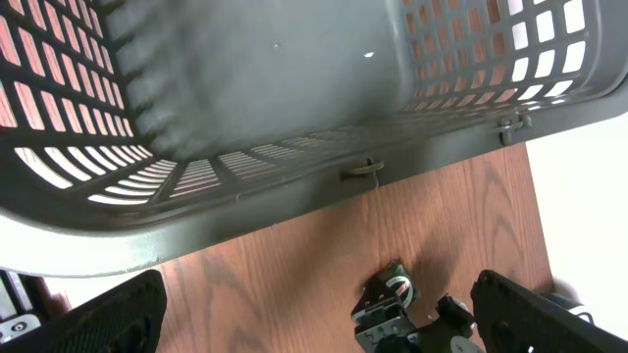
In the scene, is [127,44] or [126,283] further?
[127,44]

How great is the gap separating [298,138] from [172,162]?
0.498 feet

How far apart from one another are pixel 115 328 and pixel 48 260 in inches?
2.29

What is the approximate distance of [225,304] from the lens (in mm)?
414

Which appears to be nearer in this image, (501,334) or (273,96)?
(501,334)

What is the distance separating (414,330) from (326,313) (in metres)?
0.134

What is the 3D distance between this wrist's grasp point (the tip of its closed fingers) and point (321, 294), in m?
0.385

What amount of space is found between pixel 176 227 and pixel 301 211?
0.054 m

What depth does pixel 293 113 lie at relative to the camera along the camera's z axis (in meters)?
0.419

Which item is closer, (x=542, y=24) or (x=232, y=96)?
(x=542, y=24)

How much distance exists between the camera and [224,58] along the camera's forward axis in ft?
1.271

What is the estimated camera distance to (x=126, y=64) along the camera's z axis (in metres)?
0.353

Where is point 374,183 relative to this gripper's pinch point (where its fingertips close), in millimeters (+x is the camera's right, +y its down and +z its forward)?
(29, -30, 62)

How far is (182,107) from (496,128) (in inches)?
12.95

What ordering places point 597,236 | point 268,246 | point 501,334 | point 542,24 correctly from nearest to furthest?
point 501,334 < point 542,24 < point 268,246 < point 597,236

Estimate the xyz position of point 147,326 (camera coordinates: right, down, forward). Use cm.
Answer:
(-4.8, 4.3, 9.0)

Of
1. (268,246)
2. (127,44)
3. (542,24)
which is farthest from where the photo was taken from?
(268,246)

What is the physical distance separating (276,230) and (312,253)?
6.3cm

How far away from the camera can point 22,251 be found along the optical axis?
4.35 inches

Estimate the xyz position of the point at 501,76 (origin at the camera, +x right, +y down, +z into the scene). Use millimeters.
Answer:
(191, -104, 327)

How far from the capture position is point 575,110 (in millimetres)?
199

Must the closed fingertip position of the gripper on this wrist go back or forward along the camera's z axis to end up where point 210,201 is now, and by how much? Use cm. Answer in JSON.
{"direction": "forward", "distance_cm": 4.1}

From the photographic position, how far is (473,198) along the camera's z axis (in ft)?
1.774

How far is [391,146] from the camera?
16.5 cm

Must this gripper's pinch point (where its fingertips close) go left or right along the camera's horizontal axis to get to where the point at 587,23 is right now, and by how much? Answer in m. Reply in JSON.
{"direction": "right", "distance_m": 0.212}

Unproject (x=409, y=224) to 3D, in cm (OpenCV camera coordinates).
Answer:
(14.6, 7.4, 50.0)

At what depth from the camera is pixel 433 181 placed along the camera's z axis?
1.682 ft
